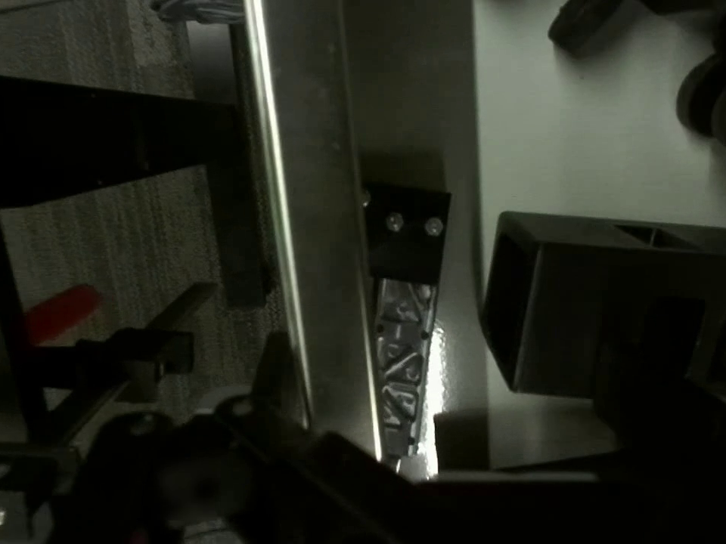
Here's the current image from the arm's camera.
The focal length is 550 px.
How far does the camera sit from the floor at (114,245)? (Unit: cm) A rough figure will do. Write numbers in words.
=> One hundred four centimetres
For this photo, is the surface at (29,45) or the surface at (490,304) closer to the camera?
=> The surface at (490,304)
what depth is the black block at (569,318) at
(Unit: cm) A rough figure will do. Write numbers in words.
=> Fifteen centimetres
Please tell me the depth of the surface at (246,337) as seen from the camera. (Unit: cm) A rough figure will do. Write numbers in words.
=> One hundred eight centimetres
